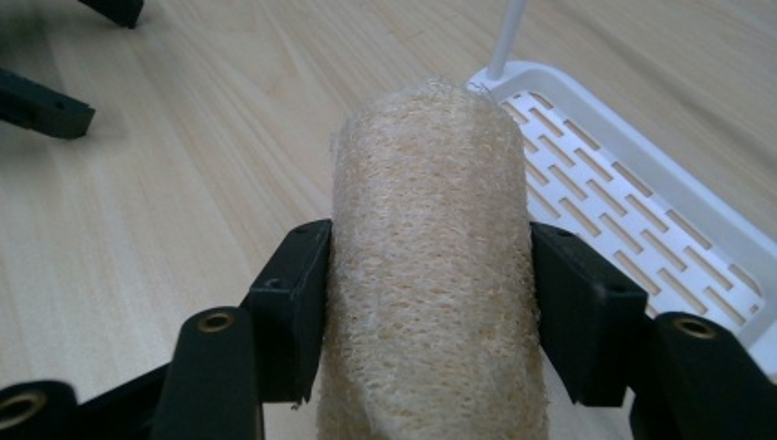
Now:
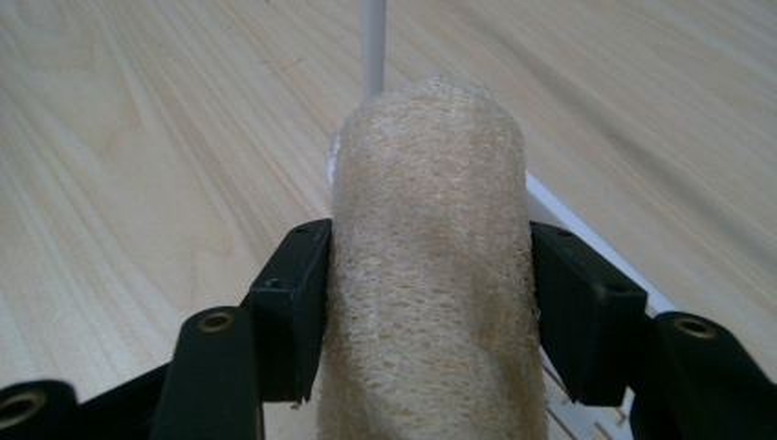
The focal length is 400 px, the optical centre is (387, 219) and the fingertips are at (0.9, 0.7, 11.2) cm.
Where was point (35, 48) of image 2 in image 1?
[211, 14]
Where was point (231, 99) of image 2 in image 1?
[368, 59]
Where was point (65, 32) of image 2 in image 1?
[231, 3]
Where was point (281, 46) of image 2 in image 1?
[403, 21]
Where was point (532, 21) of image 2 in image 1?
[613, 11]
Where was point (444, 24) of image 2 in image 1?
[539, 12]
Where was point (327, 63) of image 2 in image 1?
[443, 36]
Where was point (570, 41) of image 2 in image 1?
[648, 28]
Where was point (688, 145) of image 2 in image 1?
[756, 115]
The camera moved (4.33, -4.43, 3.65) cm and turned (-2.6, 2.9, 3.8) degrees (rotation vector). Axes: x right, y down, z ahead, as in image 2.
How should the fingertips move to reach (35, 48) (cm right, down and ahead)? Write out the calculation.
In image 1: (211, 14)
Lens distortion: small
Without the rotation = (211, 14) rotated by (2.6, -2.9, -3.8) degrees = (167, -2)
Disparity in x = 167 − 35 = 132 px
Pixels from centre = 167 − 387 = -220 px
Depth = (focal length × move right − pixels from centre × move ahead) / disparity = (400 × 4.33 − (-220) × 3.65) / 132 = (1732 − (-803)) / 132 = 2535 / 132 = 19.2 cm
Right of the camera ≈ -17.1 cm
Down from the camera ≈ -8.3 cm
From the fingertips = (right, down, depth) − fingertips = (-17.1, -8.3, 19.2) − (0.9, 0.7, 11.2) = (-18.0, -9.0, 8.0) cm
Between the fingers? no
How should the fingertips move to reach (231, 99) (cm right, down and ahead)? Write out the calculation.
In image 1: (368, 59)
Lens distortion: small
Without the rotation = (368, 59) rotated by (2.6, -2.9, -3.8) degrees = (336, 39)
Disparity in x = 336 − 231 = 105 px
Pixels from centre = 336 − 387 = -51 px
Depth = (focal length × move right − pixels from centre × move ahead) / disparity = (400 × 4.33 − (-51) × 3.65) / 105 = (1732 − (-186.15)) / 105 = 1918.15 / 105 = 18.3 cm
Right of the camera = (x − centre x) × depth / focal length = (231 − 387) × 18.3 / 400 = -7.1 cm
Down from the camera = (y − centre y) × depth / focal length = (99 − 219) × 18.3 / 400 = -5.5 cm
From the fingertips = (right, down, depth) − fingertips = (-7.1, -5.5, 18.3) − (0.9, 0.7, 11.2) = (-8.0, -6.2, 7.1) cm
Between the fingers? no
